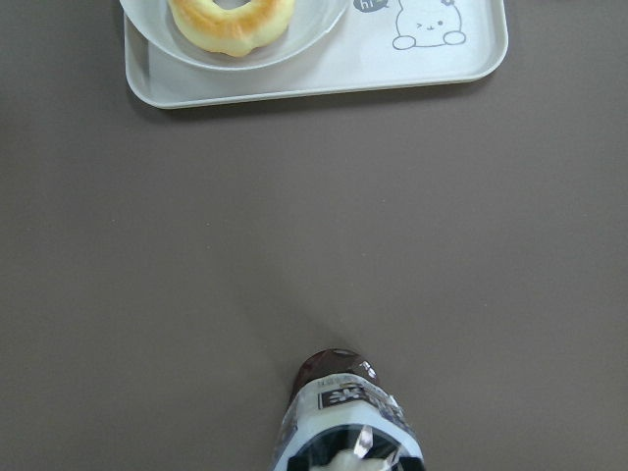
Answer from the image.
Determine whether the bottle at pixel (345, 407) is located at a distance greater than 100mm from the camera.
a. Yes b. No
Answer: a. Yes
the camera and the spot at pixel (55, 308) less than 700mm apart?
a. Yes b. No
Answer: a. Yes
More than 500mm between the camera and the spot at pixel (90, 228)?
a. No b. Yes
Answer: a. No
What is the direct line distance between the bottle at pixel (345, 407) and the spot at pixel (90, 228)?
a. 117mm b. 78mm c. 175mm d. 263mm
Answer: d. 263mm
Please report the distance between the lens and the spot at pixel (437, 113).
a. 361mm b. 169mm c. 79mm d. 37mm
Answer: a. 361mm
What's the as-the-crow-flies distance from the spot at pixel (470, 442) to the spot at pixel (524, 435)?
a. 21mm b. 149mm c. 40mm d. 77mm
Answer: c. 40mm
How much further from the camera does the spot at pixel (470, 442) appear to be than the spot at pixel (386, 446)?
a. 618mm b. 76mm c. 307mm d. 152mm
Answer: d. 152mm
